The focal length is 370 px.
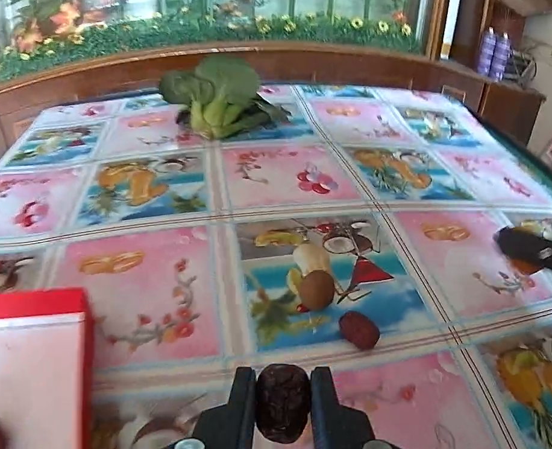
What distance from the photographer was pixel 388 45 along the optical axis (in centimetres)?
132.8

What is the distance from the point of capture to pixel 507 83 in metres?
1.300

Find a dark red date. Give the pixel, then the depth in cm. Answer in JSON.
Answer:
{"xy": [281, 402], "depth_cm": 10.2}

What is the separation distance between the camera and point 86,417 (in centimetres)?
15.0

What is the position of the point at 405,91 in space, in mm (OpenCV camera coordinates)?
(241, -260, 645)

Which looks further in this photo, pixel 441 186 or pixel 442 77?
pixel 442 77

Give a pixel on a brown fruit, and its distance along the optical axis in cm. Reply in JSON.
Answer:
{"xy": [319, 291], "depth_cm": 22.5}

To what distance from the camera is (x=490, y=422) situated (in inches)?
6.61

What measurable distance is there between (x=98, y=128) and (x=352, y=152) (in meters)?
0.352

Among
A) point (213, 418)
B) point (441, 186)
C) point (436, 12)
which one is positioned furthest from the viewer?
point (436, 12)

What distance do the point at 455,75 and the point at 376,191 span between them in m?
1.302

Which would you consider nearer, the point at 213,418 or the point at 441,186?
the point at 213,418

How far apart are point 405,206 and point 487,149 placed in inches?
11.46

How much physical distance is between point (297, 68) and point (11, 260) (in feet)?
3.927

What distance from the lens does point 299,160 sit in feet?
1.340

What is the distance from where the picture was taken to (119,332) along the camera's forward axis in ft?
0.695

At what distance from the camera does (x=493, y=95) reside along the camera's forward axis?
4.256 feet

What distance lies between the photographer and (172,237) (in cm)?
28.9

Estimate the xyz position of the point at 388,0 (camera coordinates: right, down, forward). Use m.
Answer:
(0.438, -0.927, 1.258)

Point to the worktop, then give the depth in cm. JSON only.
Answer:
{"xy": [405, 264], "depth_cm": 27.9}
